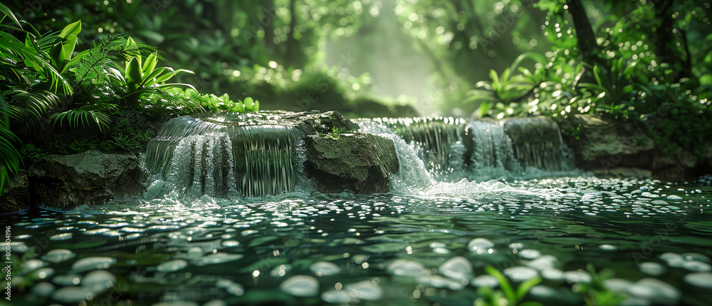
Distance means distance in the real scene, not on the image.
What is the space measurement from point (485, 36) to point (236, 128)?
66.0 ft

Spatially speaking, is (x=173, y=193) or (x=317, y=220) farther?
(x=173, y=193)

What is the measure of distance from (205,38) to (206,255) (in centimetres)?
1487

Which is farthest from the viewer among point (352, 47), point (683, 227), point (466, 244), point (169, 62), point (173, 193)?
point (352, 47)

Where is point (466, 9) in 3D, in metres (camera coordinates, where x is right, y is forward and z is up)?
(6.44, 22.31, 8.38)

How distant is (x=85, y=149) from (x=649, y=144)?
36.6ft

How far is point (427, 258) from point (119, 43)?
565 cm

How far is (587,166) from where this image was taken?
30.3 feet

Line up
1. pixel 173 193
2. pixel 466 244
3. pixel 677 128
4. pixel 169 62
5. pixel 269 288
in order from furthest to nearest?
pixel 169 62 > pixel 677 128 > pixel 173 193 > pixel 466 244 > pixel 269 288

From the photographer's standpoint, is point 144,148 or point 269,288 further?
point 144,148

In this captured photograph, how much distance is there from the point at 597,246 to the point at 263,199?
397cm

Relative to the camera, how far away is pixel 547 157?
9.34 m

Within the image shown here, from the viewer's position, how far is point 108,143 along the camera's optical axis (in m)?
5.28

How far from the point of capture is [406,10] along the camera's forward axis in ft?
82.6

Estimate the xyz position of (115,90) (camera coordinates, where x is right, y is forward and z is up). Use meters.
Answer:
(-3.83, 6.07, 1.00)

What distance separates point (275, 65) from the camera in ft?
54.5

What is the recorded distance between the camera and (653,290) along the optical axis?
6.22 feet

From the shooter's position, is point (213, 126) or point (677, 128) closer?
point (213, 126)

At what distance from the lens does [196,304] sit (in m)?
1.83

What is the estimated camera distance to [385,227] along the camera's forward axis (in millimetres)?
3475

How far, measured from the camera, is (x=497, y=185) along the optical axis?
6590mm

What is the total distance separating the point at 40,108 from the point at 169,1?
12.4 metres

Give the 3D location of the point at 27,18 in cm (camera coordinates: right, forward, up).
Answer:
(-826, 958, 338)
